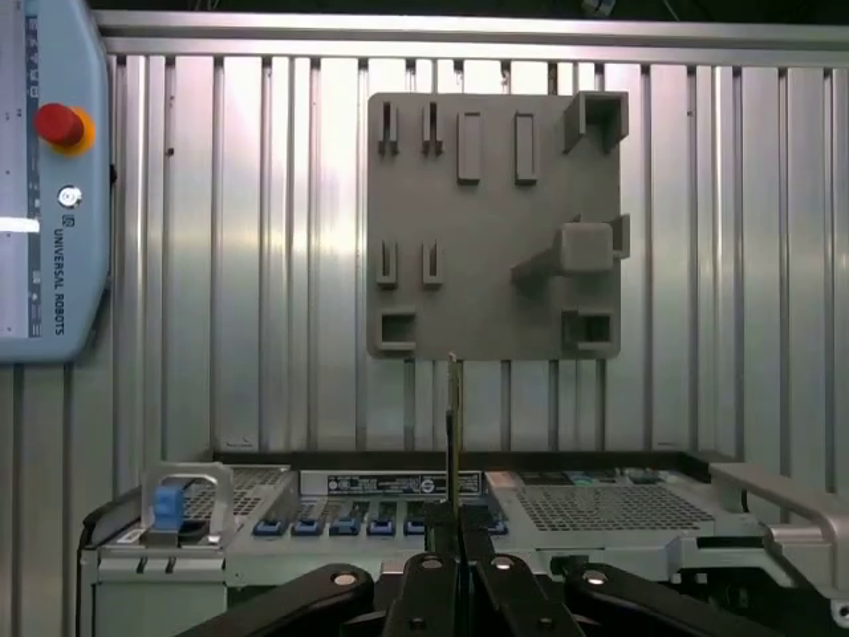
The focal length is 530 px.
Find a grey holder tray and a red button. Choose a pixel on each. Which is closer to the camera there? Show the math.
Grey holder tray: pixel (499, 238), depth ~ 42.8 cm
Red button: pixel (60, 126), depth ~ 37.4 cm
Compare the depths: 37.4 < 42.8
Answer: red button
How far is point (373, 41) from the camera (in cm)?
44.0
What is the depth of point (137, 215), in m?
0.43
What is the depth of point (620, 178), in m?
0.44
